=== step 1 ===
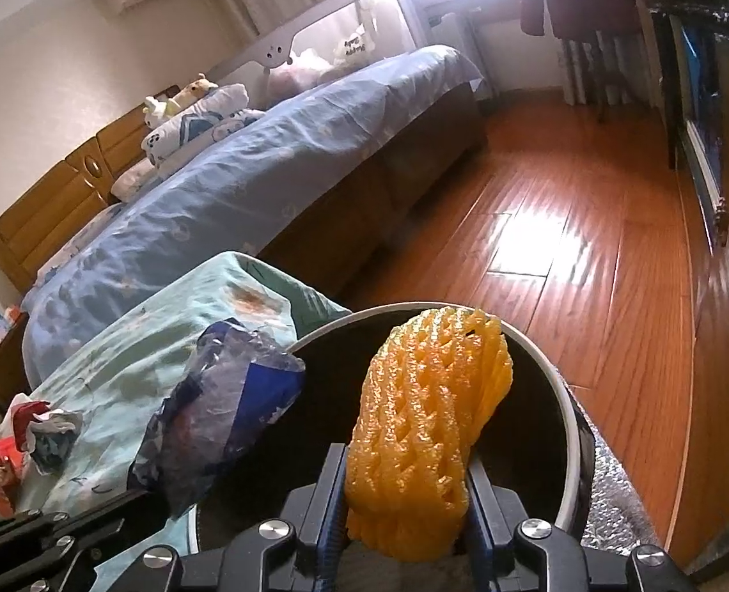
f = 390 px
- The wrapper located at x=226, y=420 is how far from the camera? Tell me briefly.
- Roughly 14.8 cm.
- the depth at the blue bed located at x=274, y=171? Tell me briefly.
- Roughly 81.5 cm.
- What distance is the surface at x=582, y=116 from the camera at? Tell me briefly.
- 159.6 cm or so.
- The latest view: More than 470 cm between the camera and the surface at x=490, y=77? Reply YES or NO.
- NO.
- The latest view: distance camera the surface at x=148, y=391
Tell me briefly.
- Its depth is about 25.6 cm.
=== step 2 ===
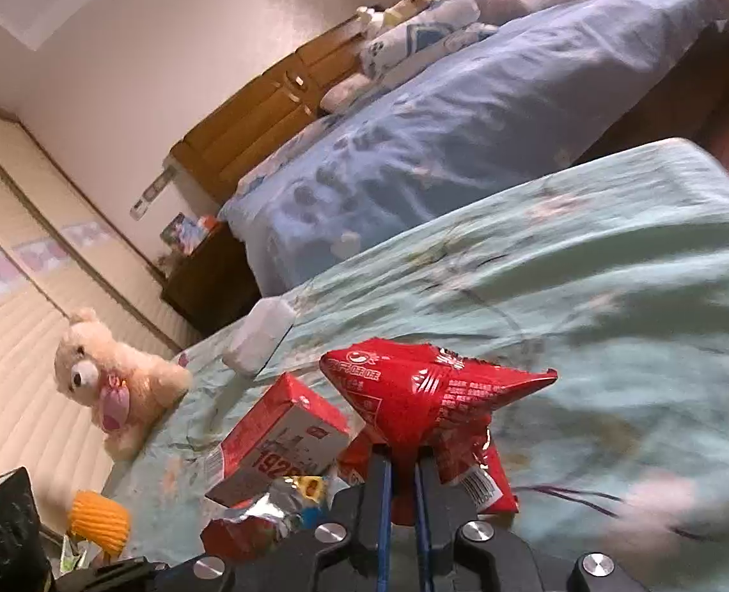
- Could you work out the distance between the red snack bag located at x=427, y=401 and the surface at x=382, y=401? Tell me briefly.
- My estimate is 1.4 cm.
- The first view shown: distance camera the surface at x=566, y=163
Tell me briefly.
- Depth: 127.2 cm.
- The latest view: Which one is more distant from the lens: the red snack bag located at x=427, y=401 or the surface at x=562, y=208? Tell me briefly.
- Probably the surface at x=562, y=208.
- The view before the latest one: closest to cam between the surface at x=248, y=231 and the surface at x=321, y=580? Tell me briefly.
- The surface at x=321, y=580 is the nearer one.
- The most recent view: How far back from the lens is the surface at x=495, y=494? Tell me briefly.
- Roughly 11.3 cm from the viewpoint.
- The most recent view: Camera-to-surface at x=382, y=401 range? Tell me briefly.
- Somewhere near 11.3 cm.
